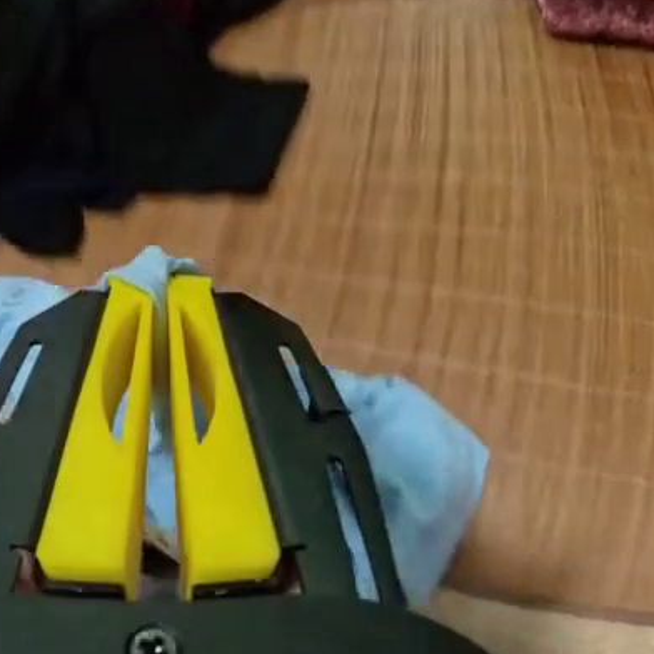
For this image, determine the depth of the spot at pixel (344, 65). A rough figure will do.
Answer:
55 cm.
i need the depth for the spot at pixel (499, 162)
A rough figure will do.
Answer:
46 cm.
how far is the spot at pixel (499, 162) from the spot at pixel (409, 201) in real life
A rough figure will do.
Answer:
10 cm.
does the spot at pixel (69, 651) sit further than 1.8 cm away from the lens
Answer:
Yes.
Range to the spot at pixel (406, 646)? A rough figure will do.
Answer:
5 cm.
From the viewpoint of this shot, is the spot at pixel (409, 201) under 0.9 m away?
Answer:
Yes.
